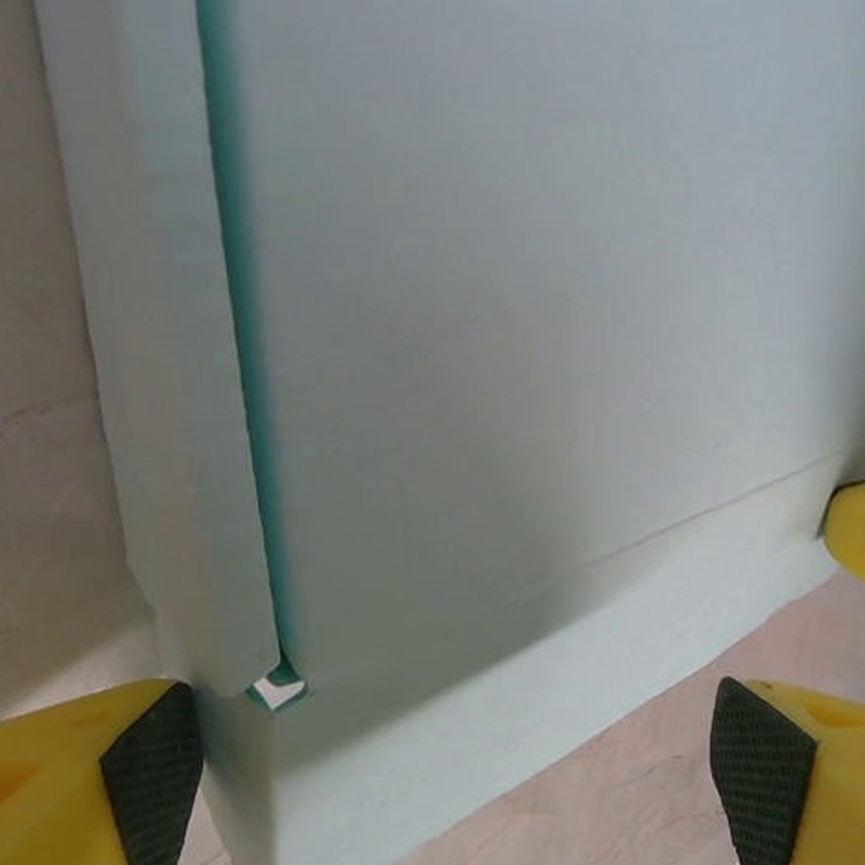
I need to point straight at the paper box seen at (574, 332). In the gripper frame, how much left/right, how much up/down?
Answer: 0.6 inches to the right, 1.8 inches up
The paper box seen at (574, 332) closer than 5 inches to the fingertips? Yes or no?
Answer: yes
